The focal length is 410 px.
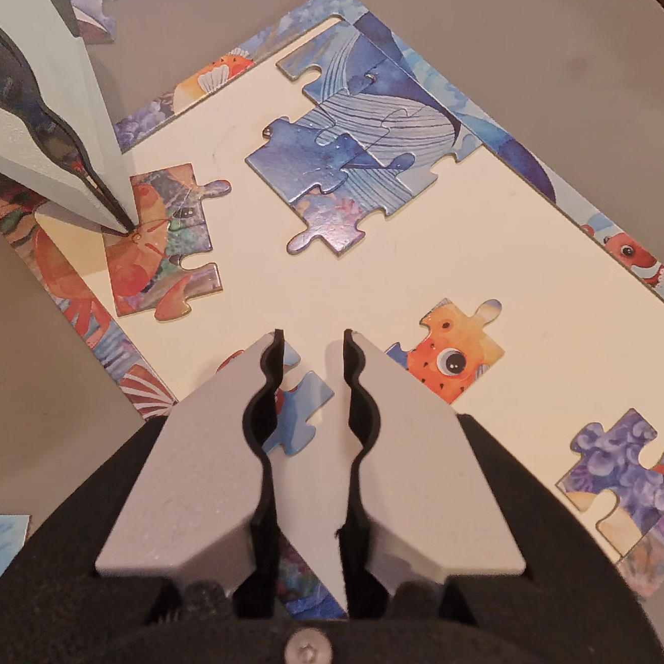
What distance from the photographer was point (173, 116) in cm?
21.0

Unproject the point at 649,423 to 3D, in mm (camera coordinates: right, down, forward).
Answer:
(129, 39, 169)

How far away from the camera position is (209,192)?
0.20m

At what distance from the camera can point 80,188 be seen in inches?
6.37

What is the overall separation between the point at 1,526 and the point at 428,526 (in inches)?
6.55

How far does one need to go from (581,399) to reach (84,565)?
18.2 cm

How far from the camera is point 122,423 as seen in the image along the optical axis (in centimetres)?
15.8

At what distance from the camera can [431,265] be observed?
190mm

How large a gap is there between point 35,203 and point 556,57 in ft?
0.89

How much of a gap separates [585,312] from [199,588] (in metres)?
0.19

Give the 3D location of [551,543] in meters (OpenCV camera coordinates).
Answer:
(0.036, 0.035, 0.065)

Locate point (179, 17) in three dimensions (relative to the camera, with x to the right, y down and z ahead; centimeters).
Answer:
(-8.3, -16.4, 23.2)

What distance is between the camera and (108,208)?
0.568ft

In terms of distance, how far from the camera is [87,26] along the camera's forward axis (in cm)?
22.6

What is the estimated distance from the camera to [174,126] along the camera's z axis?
8.21 inches

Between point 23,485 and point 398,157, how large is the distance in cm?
21.7

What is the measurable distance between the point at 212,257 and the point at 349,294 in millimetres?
64

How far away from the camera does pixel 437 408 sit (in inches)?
3.79
